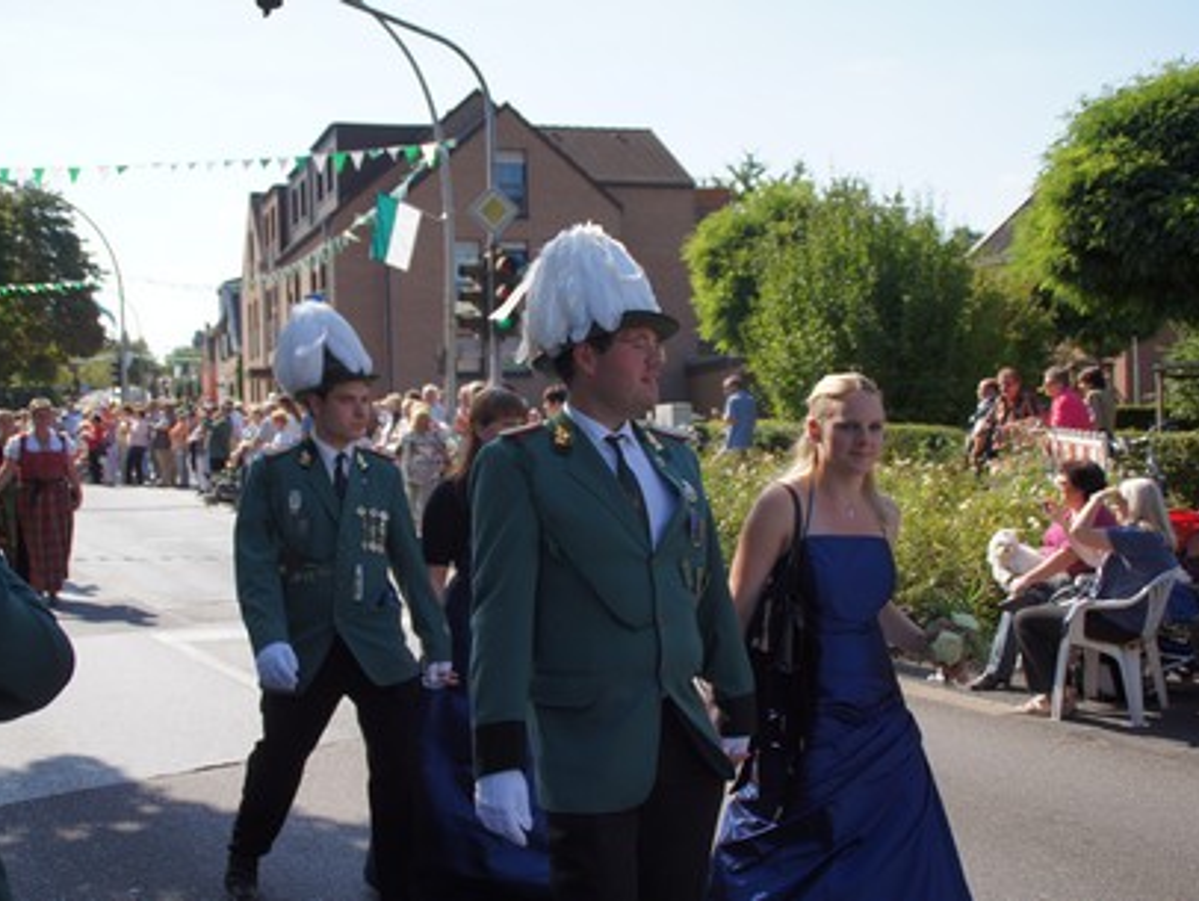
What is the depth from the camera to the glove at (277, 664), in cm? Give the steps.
Edge pixels: (277, 641), (277, 692)
True span across the line of sight ≈ 16.3 cm
Apparent span = 692 - 641 = 51 px
Focal length ≈ 1580 px
Distance from the camera = focal length × true span / apparent span = 1580 × 16.3 / 51 = 505.0 cm
